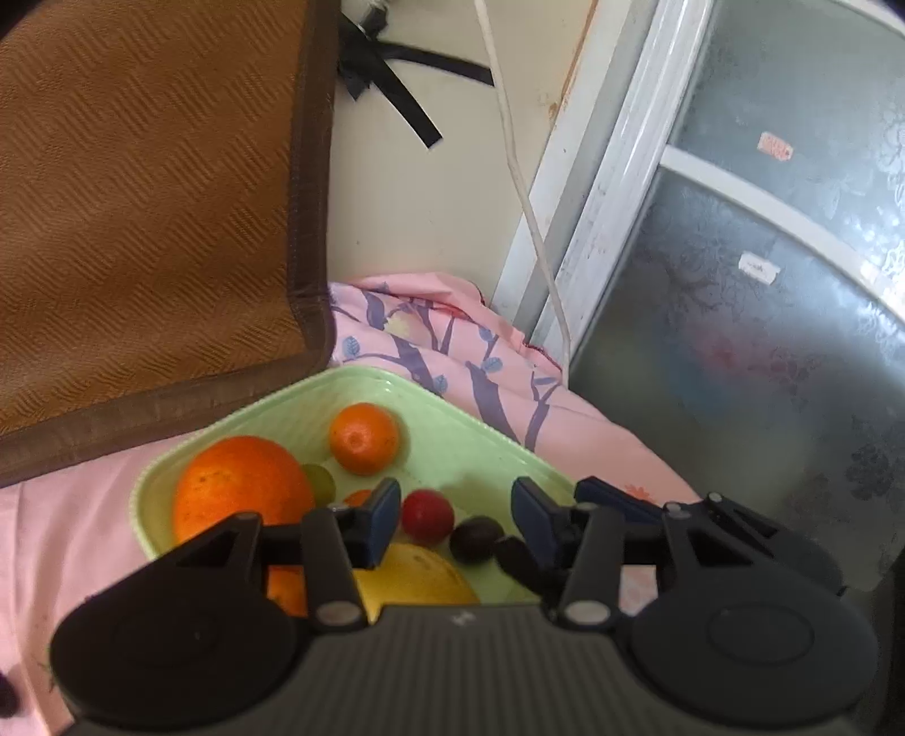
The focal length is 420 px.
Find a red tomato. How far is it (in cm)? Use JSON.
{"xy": [429, 520], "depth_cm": 20.3}
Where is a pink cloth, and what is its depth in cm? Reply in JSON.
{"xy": [435, 317], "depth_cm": 42.1}
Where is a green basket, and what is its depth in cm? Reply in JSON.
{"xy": [451, 453], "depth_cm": 24.5}
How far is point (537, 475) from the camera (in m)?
0.221
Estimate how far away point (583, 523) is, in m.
0.105
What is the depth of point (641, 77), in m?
0.330
